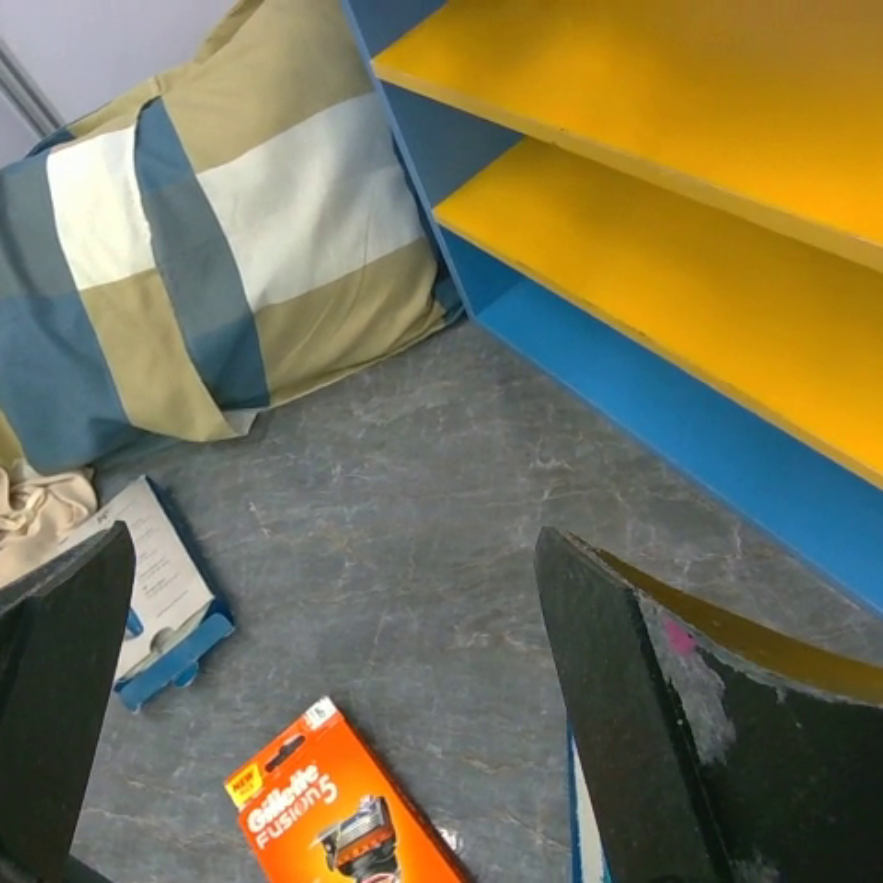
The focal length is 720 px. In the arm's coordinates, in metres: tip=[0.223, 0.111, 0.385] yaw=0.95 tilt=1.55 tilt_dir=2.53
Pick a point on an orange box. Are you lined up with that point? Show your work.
Orange box: at (322, 814)
Spot straight below the gripper: (601, 850)
Gap right in the image ≈ -0.170 m
Gap up in the image ≈ 0.031 m
Image right, in the arm's axes = (cos(yaw), sin(yaw)) = (cos(0.95), sin(0.95)) = (0.582, 0.813)
Image up, in the arm's axes = (-sin(yaw), cos(yaw)) = (-0.813, 0.582)
Move = gap right · image right + gap up · image up = -0.170 · (0.582, 0.813) + 0.031 · (-0.813, 0.582) = (-0.124, -0.120) m
Target = tip + move = (0.223, 0.111) + (-0.124, -0.120) = (0.099, -0.009) m
Distance to move = √((-0.124)² + (-0.120)²) = 0.173 m
Lined up (within 0.02 m)? 0.173 ≥ 0.02, so no
